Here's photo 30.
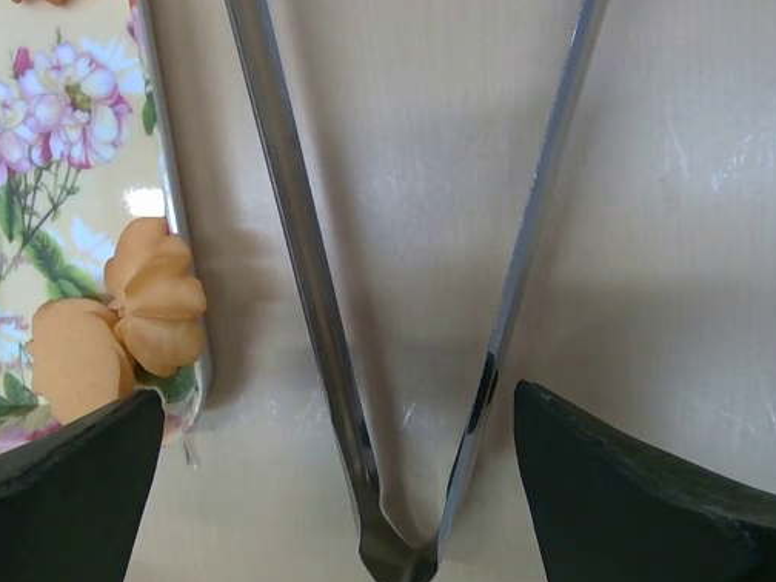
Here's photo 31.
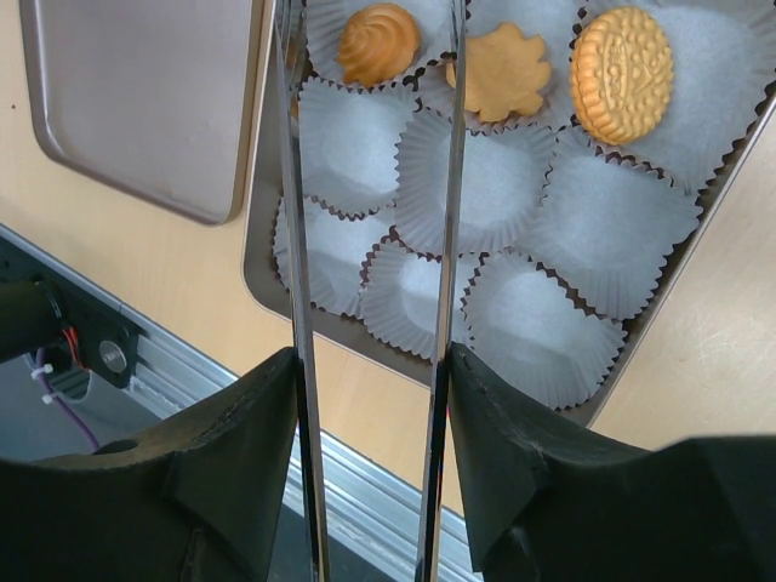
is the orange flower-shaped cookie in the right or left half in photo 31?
Right
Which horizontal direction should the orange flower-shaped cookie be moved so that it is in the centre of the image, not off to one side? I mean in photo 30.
Right
